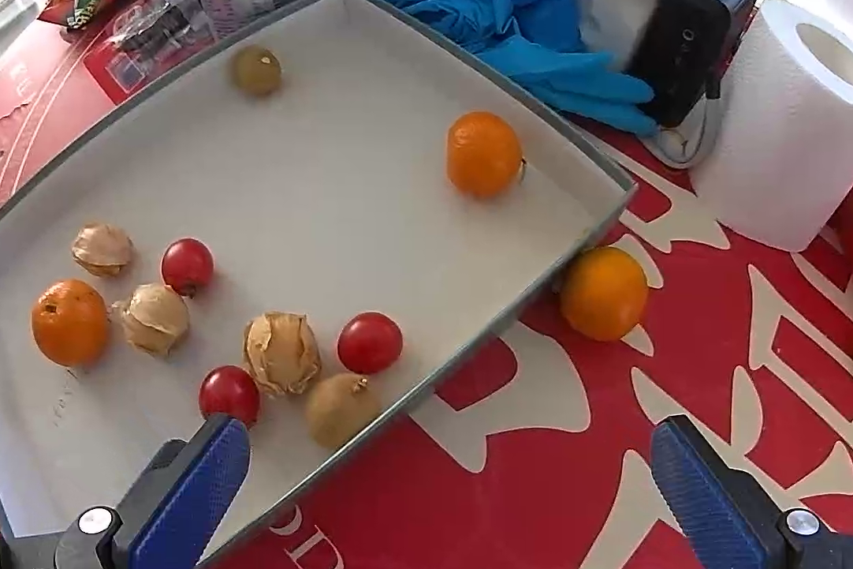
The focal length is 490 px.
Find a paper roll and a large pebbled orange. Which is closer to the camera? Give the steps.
Paper roll: pixel (808, 110), depth ~ 14.5 cm
Large pebbled orange: pixel (602, 291), depth ~ 16.7 cm
Compare the depths: 14.5 < 16.7
Closer to the camera: paper roll
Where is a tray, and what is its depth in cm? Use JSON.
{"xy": [318, 192], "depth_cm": 21.5}
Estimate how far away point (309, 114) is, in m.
0.237
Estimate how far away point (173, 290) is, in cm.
17.2
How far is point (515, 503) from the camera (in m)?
0.160
